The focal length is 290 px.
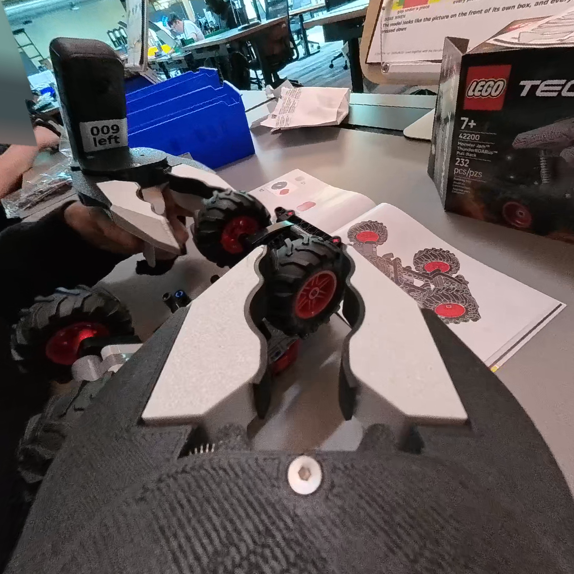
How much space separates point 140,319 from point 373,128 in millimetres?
485

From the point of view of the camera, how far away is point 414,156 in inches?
15.48

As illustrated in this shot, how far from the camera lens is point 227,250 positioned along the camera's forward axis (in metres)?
0.208

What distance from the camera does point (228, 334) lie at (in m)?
0.084

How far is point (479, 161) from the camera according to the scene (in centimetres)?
23.9

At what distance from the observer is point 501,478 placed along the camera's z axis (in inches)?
2.06

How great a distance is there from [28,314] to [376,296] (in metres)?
0.184

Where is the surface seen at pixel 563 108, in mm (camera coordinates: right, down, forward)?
(187, -121, 178)

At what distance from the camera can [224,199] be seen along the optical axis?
195mm

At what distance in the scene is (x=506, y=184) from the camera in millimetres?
234

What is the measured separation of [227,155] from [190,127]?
0.078 meters

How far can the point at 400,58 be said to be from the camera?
35.0cm

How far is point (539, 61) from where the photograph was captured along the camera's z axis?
173 millimetres

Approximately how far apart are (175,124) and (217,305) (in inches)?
20.08

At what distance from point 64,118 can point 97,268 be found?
0.152 meters

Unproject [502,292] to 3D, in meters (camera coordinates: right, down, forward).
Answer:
(0.169, 0.004, 0.217)

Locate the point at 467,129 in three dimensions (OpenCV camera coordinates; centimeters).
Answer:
(15.5, -13.5, 23.1)
